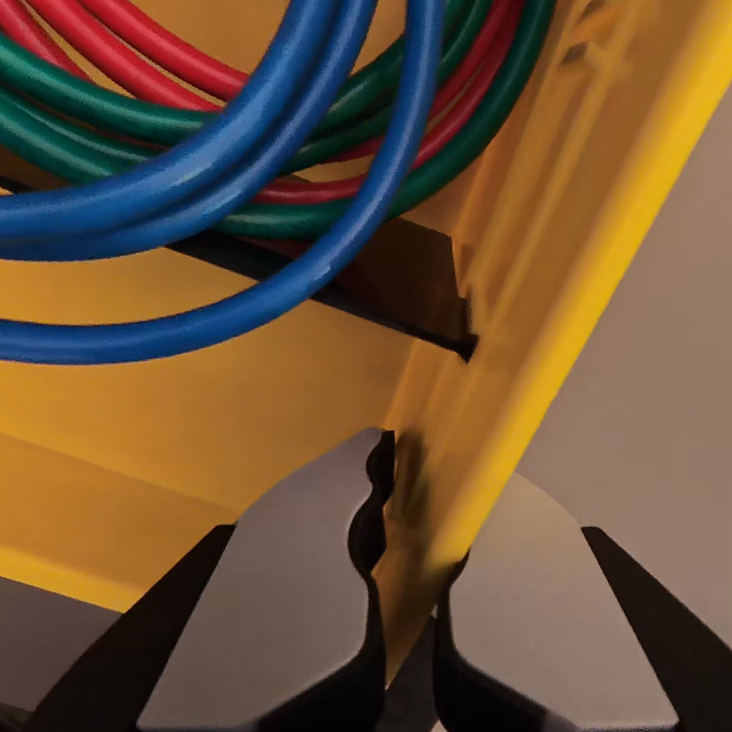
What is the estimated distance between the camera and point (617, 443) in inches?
7.05

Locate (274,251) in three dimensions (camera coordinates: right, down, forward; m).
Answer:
(-0.016, -0.019, 0.107)

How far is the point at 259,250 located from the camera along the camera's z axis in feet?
0.349

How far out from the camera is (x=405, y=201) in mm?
117

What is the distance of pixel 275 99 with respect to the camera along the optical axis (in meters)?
0.082

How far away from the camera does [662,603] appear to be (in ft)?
0.233

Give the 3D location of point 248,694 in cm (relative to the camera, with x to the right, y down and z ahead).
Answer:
(-1.5, 4.2, 6.2)

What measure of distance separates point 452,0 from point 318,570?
10.0cm

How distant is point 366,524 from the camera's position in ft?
0.317

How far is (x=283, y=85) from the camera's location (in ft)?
0.270

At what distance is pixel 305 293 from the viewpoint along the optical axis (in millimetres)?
88

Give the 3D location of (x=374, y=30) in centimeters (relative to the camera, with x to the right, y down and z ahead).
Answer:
(0.4, -7.4, 14.2)

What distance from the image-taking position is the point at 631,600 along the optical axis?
7.2 centimetres
